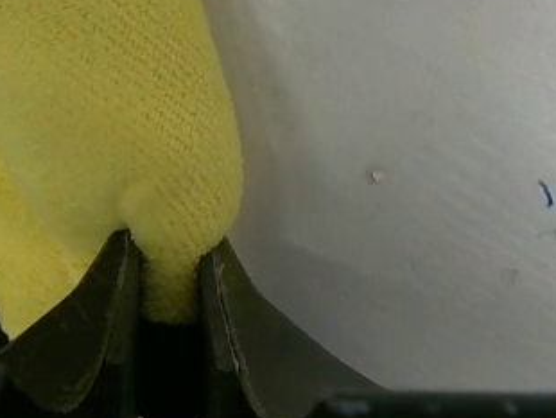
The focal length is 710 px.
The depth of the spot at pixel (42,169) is 13.6 centimeters.
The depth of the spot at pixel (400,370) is 15.8 centimeters.
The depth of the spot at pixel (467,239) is 14.5 centimeters.
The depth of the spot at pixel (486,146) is 13.8 centimeters.
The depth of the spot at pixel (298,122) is 14.4 centimeters.
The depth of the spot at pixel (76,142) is 13.2 centimeters.
